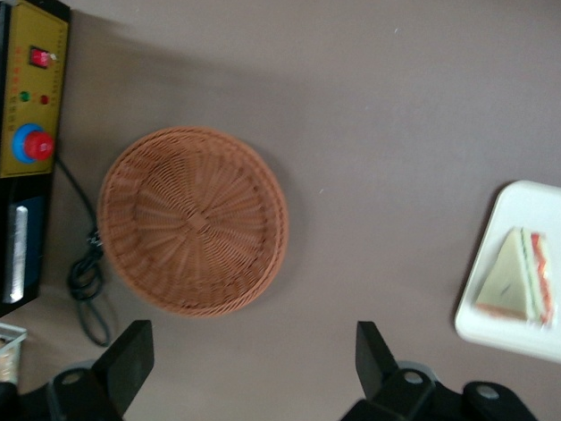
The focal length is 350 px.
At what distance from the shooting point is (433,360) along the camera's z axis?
583 millimetres

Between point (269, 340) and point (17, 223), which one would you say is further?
point (269, 340)

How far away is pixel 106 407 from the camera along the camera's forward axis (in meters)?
0.084

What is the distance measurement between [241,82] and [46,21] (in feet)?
0.899

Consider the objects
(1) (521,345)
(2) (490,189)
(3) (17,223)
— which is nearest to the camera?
(3) (17,223)

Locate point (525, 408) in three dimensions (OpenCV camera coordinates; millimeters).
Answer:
(64, 52, 89)

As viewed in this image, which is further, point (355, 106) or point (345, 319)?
point (345, 319)

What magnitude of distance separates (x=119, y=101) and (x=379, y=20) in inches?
16.33

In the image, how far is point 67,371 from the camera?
0.105 m

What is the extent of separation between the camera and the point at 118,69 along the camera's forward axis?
0.544 m

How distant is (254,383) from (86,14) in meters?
0.669

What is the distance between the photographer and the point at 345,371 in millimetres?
601

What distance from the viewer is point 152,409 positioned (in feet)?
2.143

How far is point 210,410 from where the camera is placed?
0.641m

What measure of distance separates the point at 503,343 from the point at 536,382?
0.093m

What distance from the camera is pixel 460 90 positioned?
506 mm

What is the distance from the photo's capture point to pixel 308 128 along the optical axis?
1.751 ft

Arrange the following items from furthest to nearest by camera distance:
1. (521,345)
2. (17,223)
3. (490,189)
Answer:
(521,345) → (490,189) → (17,223)

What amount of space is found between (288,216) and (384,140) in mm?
188

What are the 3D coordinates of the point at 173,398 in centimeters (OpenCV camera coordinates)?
(-20.1, 35.3, 64.4)

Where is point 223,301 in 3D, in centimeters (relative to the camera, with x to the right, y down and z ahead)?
(-8.9, 14.4, 54.5)

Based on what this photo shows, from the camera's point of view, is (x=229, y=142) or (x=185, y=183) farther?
(x=185, y=183)

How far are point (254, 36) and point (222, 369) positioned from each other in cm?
56.2
